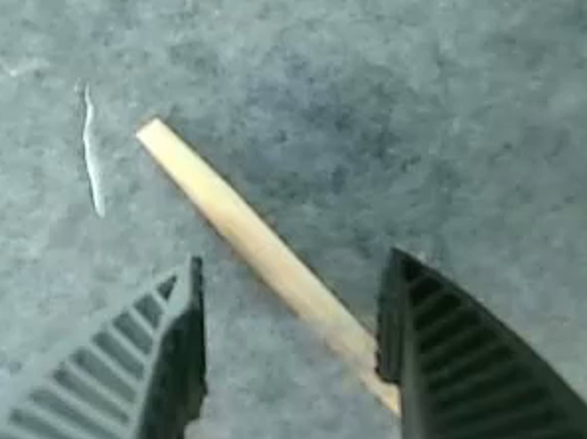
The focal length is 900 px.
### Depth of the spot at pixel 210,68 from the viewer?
around 10.1 centimetres

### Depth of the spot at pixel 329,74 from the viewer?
around 10.2 centimetres

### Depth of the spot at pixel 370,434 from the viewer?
around 12.8 centimetres

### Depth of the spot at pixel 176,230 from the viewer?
around 11.2 centimetres

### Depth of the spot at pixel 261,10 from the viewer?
around 9.7 centimetres

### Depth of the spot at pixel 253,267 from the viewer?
around 11.4 centimetres

